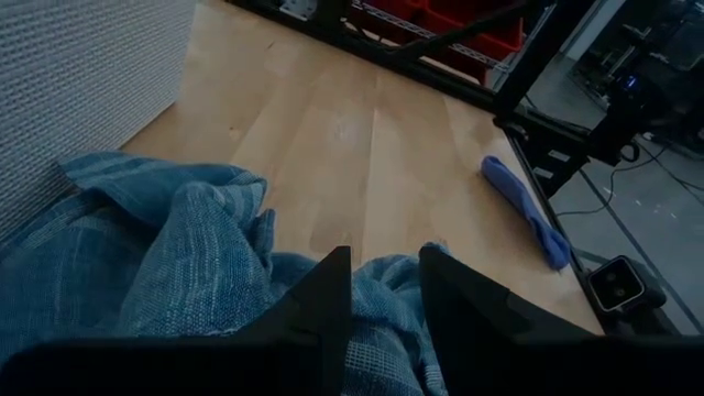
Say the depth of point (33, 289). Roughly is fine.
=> Depth: 0.15 metres.
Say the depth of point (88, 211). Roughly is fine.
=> Depth: 0.18 metres.
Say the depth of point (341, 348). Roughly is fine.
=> Depth: 0.08 metres.
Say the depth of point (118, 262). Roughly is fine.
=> Depth: 0.17 metres.
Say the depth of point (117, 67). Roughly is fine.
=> Depth: 0.22 metres.
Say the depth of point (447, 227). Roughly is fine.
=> Depth: 0.36 metres.
